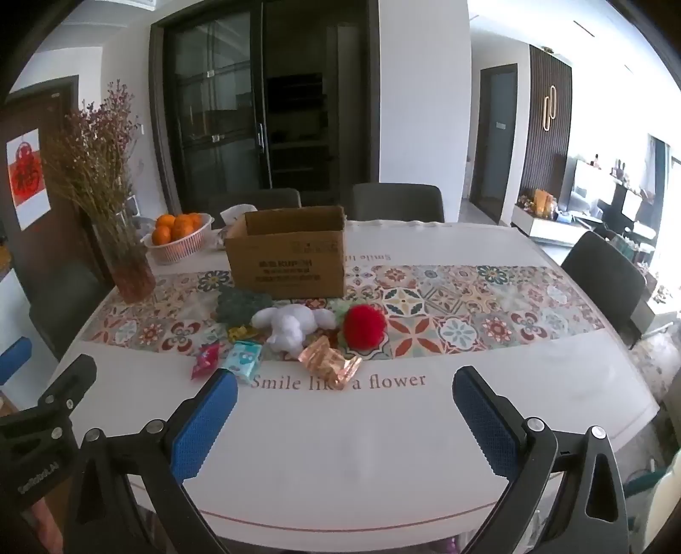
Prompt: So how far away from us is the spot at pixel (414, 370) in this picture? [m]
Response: Its depth is about 0.398 meters.

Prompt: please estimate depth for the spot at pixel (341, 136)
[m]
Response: About 1.574 meters from the camera.

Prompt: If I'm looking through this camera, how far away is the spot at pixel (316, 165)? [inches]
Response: Looks like 67.3 inches.

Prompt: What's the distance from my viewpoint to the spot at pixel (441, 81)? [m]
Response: I'd estimate 1.127 meters.

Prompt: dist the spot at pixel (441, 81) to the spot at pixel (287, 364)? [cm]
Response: Looks like 171.6 centimeters.

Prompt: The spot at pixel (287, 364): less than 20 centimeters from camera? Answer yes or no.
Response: no

